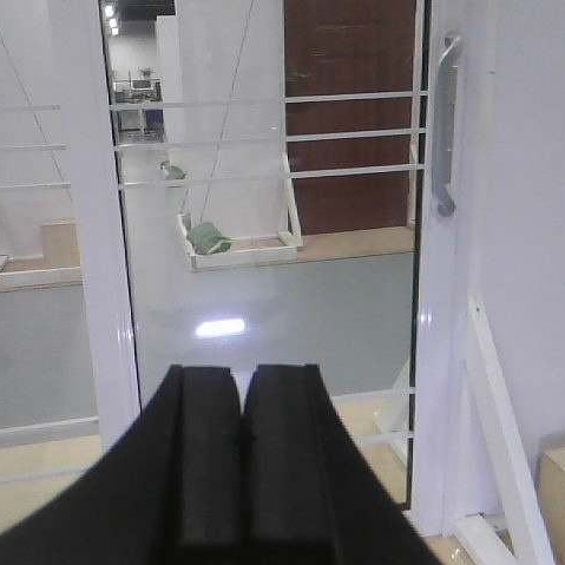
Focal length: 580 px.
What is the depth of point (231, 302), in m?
1.251
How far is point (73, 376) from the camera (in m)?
1.241
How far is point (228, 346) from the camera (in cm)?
128.6
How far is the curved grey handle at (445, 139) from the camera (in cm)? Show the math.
True size ≈ 35.2 cm
Opposite edges: (442, 215), (450, 32)
Apparent size = √((450 - 442)² + (215 - 32)²) = 183 px
Depth = focal length × true size / apparent size = 580 × 35.2 / 183 = 111.6 cm
